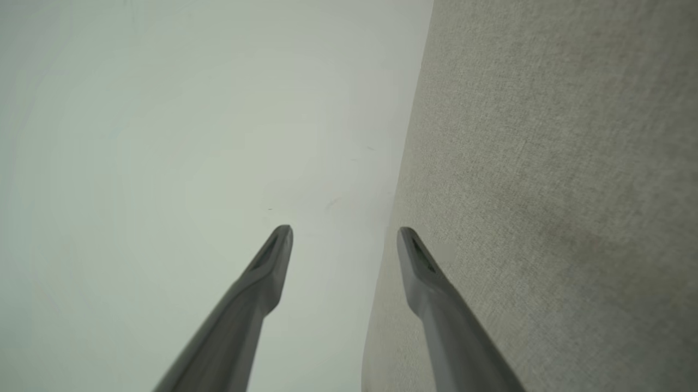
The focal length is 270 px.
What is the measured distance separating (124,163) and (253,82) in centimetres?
29.1

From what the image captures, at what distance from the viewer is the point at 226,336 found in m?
0.068

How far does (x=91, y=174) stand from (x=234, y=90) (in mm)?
322

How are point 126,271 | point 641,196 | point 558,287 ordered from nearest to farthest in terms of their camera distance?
point 641,196, point 558,287, point 126,271

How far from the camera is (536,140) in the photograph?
0.136 m

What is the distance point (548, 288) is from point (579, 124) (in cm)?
7.6

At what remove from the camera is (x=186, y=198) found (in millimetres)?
533

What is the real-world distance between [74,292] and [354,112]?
2.335ft

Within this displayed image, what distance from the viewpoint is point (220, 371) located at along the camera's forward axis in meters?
0.061

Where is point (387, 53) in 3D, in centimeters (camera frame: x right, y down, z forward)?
(7.7, -26.1, 48.6)

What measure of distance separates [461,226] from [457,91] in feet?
0.367

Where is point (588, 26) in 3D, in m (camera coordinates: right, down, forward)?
(0.103, -0.072, 0.107)

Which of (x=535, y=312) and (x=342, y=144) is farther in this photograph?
(x=342, y=144)

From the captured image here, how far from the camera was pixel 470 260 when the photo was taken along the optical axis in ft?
0.628

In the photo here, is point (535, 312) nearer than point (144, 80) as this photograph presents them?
Yes

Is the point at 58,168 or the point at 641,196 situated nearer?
the point at 641,196

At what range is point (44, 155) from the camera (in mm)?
477

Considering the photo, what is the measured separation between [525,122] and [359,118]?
39.5cm

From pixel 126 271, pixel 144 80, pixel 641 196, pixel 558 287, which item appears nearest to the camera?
pixel 641 196

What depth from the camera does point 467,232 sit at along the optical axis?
0.198m

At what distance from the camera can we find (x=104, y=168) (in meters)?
0.498

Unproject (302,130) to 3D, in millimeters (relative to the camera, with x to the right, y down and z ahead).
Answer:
(-82, -124, 514)

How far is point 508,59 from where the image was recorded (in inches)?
6.22
